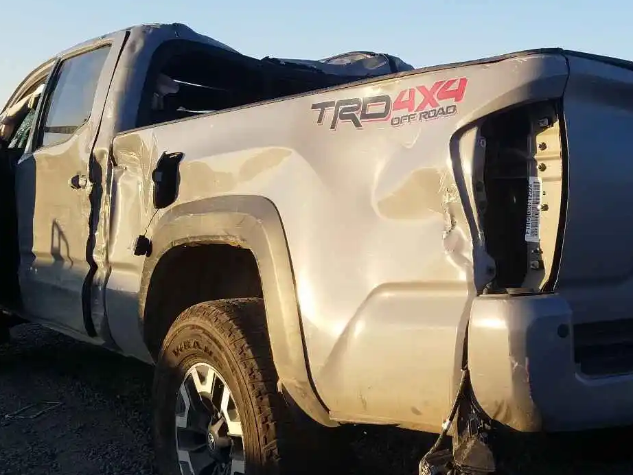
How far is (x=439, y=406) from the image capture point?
6.54 ft

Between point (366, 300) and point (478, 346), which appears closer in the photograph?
point (478, 346)

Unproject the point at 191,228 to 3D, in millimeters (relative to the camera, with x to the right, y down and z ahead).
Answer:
(-450, -32, 2975)

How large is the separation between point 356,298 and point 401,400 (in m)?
0.32

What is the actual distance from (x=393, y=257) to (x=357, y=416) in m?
0.48

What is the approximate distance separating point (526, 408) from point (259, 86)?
3.21 m

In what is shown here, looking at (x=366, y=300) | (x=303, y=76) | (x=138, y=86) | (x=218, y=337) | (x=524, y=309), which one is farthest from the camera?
(x=303, y=76)

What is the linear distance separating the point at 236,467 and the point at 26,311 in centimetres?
268

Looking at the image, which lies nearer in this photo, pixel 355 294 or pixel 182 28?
pixel 355 294

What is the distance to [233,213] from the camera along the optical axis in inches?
108

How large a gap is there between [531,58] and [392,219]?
0.56 metres

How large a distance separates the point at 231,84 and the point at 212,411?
2206 millimetres

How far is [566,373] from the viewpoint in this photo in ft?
5.97

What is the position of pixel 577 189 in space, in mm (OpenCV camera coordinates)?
(640, -120, 1913)

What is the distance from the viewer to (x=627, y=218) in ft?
6.59

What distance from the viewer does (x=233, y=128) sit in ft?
9.51

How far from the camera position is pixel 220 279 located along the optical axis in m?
3.38

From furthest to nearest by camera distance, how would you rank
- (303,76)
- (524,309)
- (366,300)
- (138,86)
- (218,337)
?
1. (303,76)
2. (138,86)
3. (218,337)
4. (366,300)
5. (524,309)

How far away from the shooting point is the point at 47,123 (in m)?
4.79

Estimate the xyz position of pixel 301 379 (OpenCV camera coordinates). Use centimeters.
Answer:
(-4, 42, 238)

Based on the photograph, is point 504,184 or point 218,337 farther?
point 218,337

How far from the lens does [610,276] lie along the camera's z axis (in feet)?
6.61

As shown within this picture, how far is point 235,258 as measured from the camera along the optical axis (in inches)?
126
